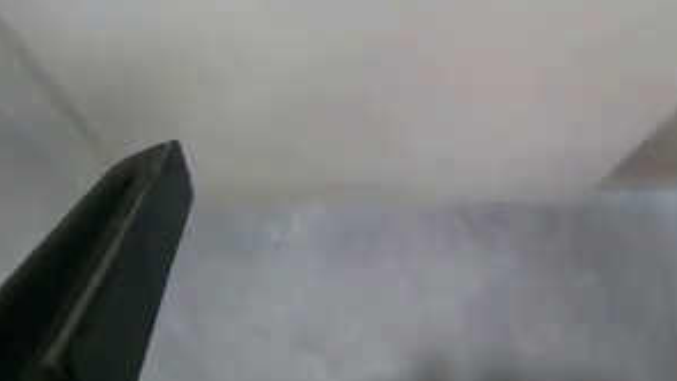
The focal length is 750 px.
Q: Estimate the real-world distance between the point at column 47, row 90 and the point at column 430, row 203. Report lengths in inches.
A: 12.7 inches
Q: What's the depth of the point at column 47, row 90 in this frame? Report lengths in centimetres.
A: 39.0 centimetres
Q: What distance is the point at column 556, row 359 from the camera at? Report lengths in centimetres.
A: 72.2 centimetres
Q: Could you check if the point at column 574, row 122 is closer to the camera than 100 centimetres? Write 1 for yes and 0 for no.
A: 1
